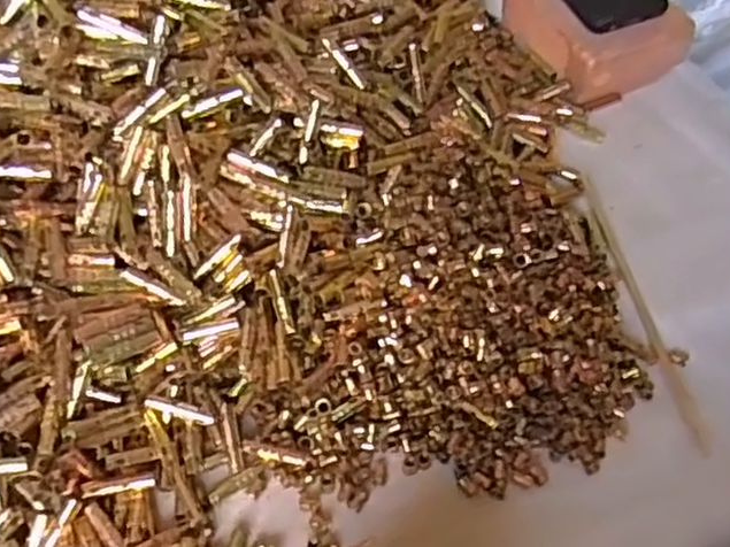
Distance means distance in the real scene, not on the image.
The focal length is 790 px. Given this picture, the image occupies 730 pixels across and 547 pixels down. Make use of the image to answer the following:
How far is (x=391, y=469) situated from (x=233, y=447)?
9.3 centimetres

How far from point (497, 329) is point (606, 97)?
0.864ft

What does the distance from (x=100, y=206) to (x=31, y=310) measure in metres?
0.071

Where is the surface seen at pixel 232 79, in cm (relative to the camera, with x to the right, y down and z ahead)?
(-8.0, -11.7, 48.2)

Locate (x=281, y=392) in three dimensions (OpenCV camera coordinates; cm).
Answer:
(-5.0, 7.1, 47.8)

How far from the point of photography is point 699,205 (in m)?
0.562

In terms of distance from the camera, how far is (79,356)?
45.3 cm

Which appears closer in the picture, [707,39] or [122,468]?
[122,468]

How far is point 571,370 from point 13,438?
317 mm

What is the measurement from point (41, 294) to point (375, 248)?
0.194 m

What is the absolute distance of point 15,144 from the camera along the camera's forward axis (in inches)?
17.87

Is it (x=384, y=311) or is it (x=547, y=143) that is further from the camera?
(x=547, y=143)

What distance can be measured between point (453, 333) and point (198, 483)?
17.3 centimetres

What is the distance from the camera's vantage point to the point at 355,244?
0.482m

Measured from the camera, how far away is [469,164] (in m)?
0.542

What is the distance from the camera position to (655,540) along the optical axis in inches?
17.40

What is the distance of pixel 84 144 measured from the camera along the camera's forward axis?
47.5 centimetres

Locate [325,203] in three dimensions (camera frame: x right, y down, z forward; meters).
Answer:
(-0.024, -0.043, 0.493)

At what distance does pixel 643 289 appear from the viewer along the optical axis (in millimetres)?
528

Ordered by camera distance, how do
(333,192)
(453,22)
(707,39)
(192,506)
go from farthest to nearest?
1. (707,39)
2. (453,22)
3. (333,192)
4. (192,506)

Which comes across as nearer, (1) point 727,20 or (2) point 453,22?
(2) point 453,22

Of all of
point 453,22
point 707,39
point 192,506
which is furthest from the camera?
point 707,39

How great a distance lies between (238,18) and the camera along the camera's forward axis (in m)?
0.480
